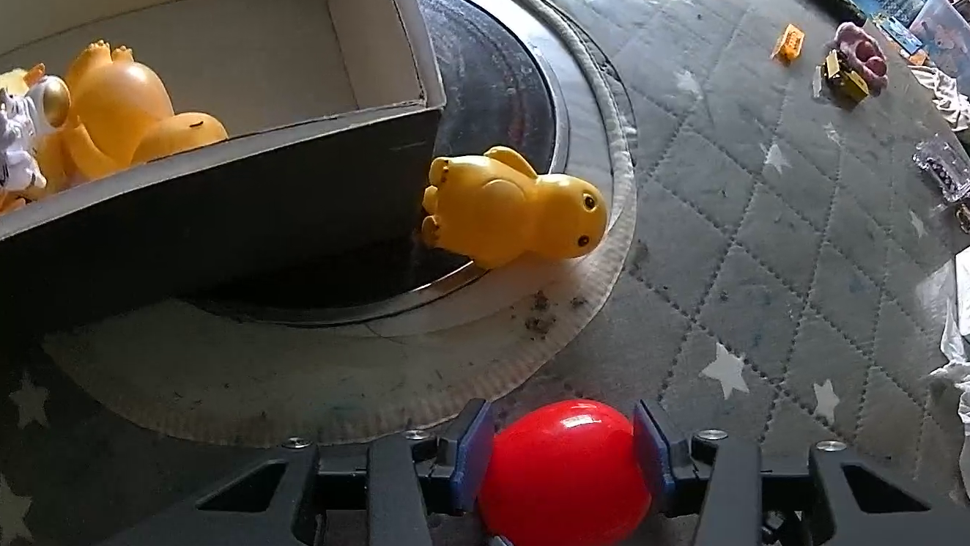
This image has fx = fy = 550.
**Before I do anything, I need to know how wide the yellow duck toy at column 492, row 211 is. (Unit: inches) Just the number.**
1.6

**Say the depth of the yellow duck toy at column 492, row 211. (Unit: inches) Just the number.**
7.4

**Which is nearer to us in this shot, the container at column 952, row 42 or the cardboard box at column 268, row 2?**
cardboard box

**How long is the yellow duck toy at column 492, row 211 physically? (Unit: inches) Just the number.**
2.6

